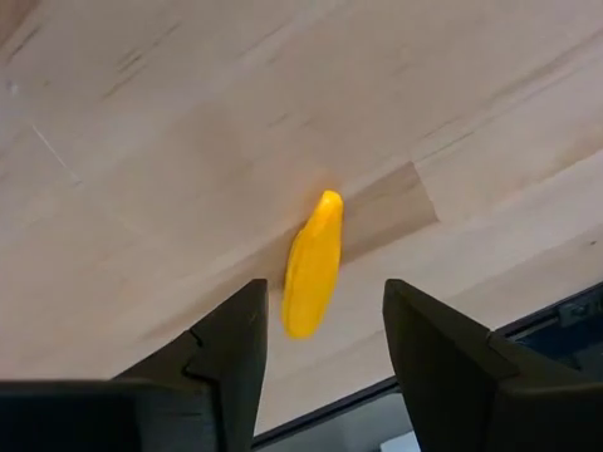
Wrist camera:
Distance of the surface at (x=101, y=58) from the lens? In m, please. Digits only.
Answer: 0.086
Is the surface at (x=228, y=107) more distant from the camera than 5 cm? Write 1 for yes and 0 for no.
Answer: 1
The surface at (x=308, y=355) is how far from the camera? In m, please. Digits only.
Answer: 0.193
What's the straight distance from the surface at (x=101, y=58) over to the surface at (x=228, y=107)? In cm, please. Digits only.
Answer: 2.9
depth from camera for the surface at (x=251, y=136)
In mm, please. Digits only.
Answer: 108
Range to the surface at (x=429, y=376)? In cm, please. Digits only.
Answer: 7.9
